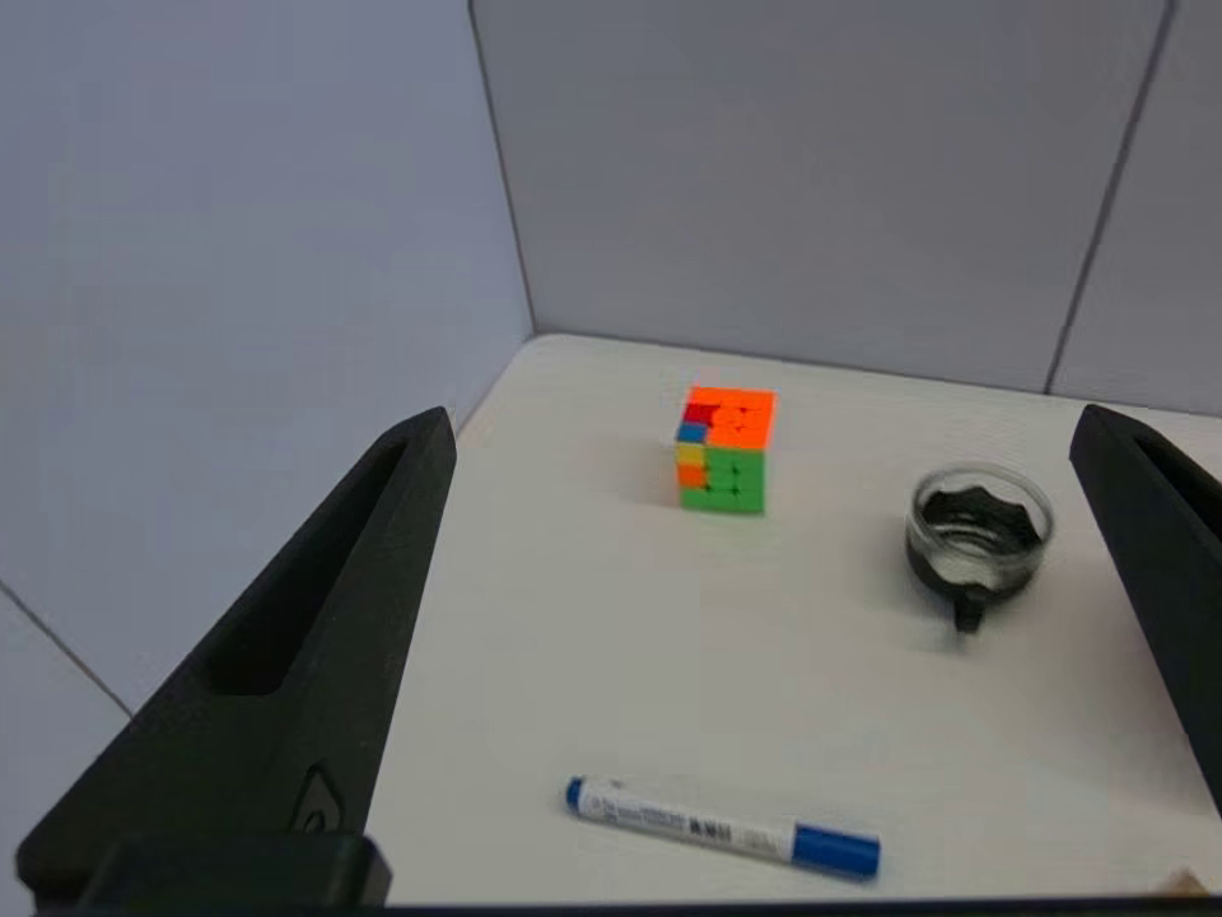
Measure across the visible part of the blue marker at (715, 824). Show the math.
Real size ~ 14.3 cm
Opposite edges: (567, 792), (878, 861)
Size in pixels = sqrt((878 - 567)**2 + (861 - 792)**2) = 319 px
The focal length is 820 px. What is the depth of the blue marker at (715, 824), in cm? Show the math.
Depth = focal length * real size / size in pixels = 820 * 14.3 / 319 = 36.8 cm
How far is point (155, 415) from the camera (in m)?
0.351
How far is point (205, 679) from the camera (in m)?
0.074
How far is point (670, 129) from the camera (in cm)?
55.2
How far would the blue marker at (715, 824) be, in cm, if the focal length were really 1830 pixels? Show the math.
Depth = focal length * real size / size in pixels = 1830 * 14.3 / 319 = 82.0 cm
